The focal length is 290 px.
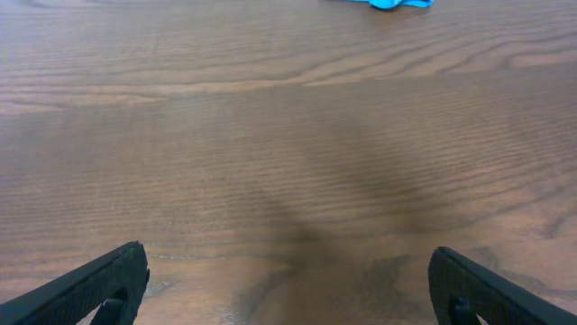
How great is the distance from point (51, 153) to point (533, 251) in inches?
15.37

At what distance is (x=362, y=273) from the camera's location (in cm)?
19.3

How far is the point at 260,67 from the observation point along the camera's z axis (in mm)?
319

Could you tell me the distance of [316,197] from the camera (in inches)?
8.91

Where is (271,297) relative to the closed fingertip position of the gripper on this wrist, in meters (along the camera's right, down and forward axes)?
(-0.009, 0.052, 0.092)

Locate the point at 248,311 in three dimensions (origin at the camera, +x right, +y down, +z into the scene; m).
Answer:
(-0.023, 0.094, 0.183)

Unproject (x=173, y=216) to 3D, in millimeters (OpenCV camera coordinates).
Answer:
(-85, 42, 222)

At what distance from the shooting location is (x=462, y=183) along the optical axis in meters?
0.227

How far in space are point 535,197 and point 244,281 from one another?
223 millimetres

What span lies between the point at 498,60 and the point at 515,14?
0.104 metres

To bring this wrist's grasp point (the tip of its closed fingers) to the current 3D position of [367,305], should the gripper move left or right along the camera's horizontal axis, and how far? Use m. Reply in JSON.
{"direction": "right", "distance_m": 0.051}

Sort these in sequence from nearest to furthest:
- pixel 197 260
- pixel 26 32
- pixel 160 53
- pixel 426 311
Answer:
pixel 426 311 → pixel 197 260 → pixel 160 53 → pixel 26 32

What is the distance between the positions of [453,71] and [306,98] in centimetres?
15.9

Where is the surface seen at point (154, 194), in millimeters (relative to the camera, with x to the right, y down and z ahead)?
(-105, 27, 234)

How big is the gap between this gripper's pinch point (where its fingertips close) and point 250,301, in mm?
109

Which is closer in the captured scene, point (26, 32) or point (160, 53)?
point (160, 53)

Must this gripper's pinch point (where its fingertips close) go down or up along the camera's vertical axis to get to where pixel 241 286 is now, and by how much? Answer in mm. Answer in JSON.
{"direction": "down", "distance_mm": 47}

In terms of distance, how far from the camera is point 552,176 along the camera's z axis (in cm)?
22.7

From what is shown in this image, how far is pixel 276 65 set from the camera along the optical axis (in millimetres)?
320

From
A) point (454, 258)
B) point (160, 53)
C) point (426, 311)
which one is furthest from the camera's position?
point (160, 53)

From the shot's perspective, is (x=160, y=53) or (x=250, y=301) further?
(x=160, y=53)

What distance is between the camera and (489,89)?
11.22 inches

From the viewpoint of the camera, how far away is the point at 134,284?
0.291 feet

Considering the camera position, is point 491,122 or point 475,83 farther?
point 475,83

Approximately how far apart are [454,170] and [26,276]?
32.5 centimetres

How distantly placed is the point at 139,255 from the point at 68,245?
0.551 feet

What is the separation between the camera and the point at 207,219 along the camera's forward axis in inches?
8.62
